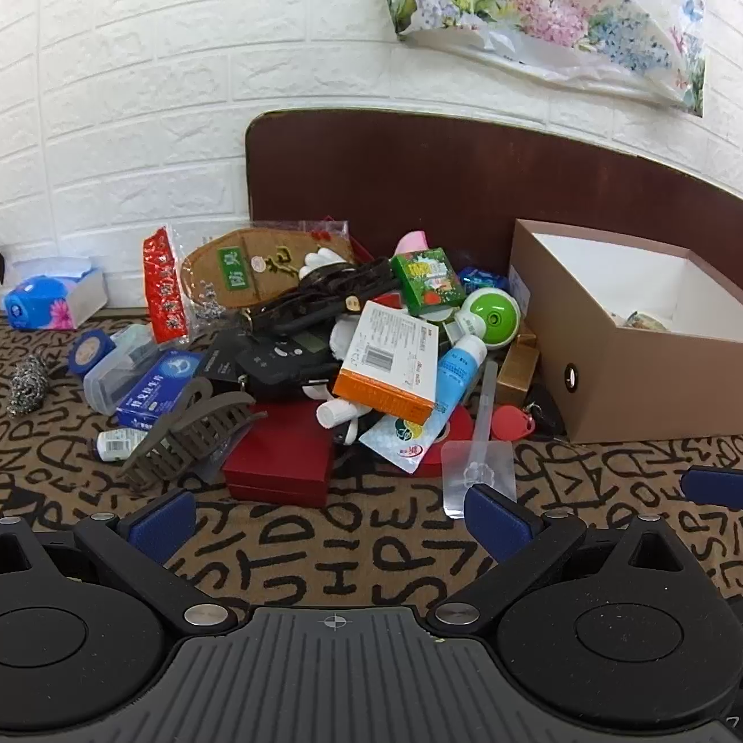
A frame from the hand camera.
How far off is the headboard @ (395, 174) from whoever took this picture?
46.2 centimeters
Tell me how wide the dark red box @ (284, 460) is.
6.7 centimeters
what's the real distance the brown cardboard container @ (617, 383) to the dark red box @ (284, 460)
26.5 centimeters
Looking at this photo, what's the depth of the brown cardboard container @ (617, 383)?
28.5 centimeters
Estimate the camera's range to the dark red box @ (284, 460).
28.5 centimeters
